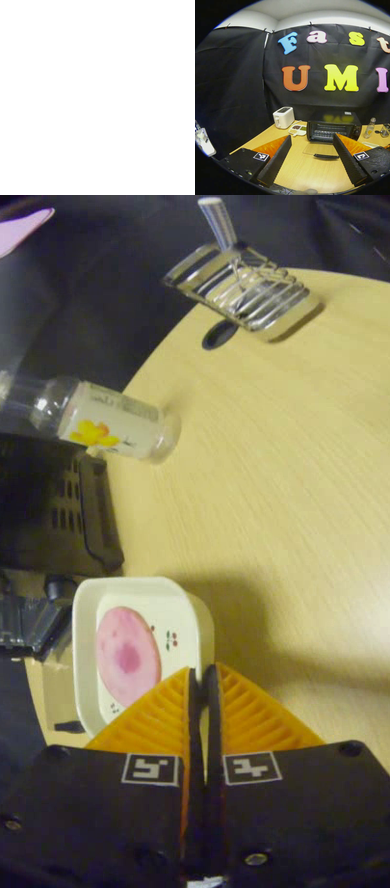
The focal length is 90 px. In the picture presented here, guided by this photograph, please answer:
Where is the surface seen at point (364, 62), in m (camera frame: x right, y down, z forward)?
(0.662, -0.412, 0.558)

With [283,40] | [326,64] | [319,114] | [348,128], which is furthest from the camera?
[283,40]

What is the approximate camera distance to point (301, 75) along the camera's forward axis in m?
0.853

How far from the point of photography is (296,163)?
339 millimetres

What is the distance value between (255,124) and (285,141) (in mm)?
939

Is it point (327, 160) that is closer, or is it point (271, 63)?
point (327, 160)

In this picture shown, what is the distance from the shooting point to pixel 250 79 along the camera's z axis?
835 millimetres

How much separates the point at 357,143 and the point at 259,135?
718 millimetres

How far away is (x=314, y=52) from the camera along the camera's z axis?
2.489 ft

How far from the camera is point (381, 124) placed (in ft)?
1.470

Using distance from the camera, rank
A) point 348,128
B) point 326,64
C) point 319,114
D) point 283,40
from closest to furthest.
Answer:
point 348,128 < point 319,114 < point 326,64 < point 283,40

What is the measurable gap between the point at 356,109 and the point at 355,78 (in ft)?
1.111

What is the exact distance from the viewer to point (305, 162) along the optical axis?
335mm

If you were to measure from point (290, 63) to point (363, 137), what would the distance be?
3.403 feet

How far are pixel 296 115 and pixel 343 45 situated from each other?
0.998m

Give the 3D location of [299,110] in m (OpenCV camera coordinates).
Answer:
(0.068, 0.159, 0.913)

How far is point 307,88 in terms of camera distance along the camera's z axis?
84.5cm

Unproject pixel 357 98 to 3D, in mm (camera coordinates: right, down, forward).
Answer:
(599, 6, 635)

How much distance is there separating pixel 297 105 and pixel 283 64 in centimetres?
54.0

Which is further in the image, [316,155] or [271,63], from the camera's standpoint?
[271,63]

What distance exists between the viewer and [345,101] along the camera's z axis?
0.696m

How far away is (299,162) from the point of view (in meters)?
0.341

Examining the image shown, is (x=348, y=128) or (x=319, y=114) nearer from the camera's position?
(x=348, y=128)
